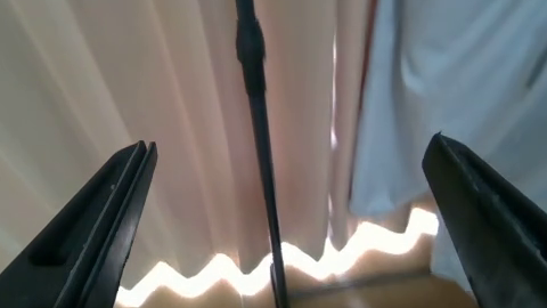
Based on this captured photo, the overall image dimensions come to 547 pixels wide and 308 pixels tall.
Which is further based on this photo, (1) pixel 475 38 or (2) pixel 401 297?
(2) pixel 401 297

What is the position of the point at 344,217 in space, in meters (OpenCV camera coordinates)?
(0.179, 0.160, 0.937)

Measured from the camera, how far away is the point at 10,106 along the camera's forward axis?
547 millimetres

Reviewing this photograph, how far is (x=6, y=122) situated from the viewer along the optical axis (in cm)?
56.3

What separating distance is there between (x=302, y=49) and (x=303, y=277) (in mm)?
689

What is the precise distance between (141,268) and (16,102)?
57.3 cm

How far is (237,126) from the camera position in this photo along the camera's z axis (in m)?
0.659

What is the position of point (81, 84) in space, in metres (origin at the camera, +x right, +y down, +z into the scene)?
(-0.286, -0.103, 0.542)

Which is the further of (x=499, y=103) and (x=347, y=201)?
(x=347, y=201)

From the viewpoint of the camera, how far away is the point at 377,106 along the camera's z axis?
0.651m

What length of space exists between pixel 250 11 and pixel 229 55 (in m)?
0.251

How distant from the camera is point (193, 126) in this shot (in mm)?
634

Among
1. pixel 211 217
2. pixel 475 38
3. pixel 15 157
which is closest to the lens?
pixel 475 38

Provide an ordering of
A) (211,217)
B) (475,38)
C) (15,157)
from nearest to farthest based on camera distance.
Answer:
(475,38), (15,157), (211,217)

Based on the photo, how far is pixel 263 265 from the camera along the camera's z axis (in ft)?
3.346

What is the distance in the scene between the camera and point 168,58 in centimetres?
53.8

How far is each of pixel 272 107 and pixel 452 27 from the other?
31.1 centimetres

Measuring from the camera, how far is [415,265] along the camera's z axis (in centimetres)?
105.1

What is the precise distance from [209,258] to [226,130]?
0.469 meters

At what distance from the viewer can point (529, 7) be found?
0.390 metres

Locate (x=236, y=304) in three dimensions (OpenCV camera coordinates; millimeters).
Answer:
(-102, 411, 995)

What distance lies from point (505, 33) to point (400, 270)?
0.786 metres

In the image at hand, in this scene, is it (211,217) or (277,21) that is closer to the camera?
(277,21)
